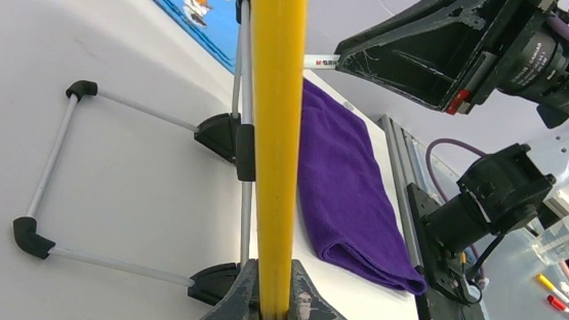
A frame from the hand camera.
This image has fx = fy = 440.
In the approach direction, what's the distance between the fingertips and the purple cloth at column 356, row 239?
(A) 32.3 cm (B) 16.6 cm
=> (B) 16.6 cm
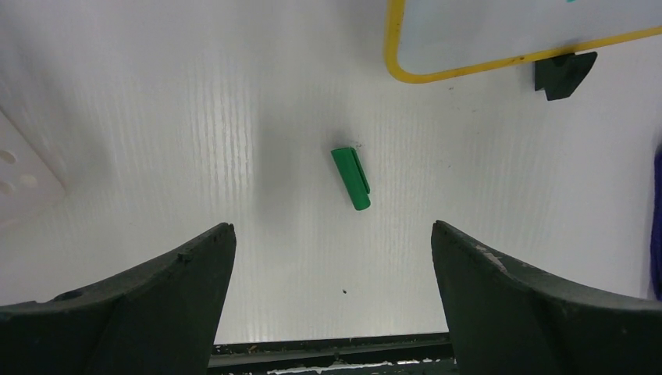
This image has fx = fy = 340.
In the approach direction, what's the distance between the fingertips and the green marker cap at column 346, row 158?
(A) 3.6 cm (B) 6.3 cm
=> (B) 6.3 cm
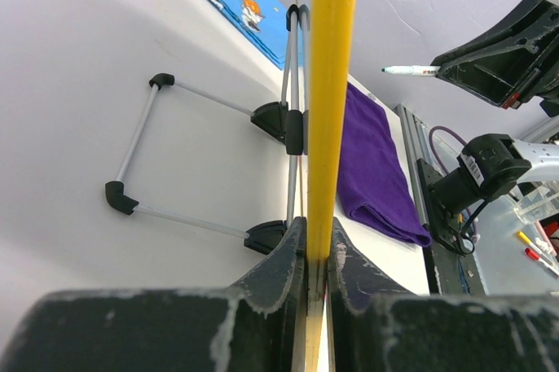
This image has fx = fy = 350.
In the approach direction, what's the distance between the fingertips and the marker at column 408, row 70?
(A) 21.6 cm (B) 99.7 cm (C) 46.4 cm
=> (A) 21.6 cm
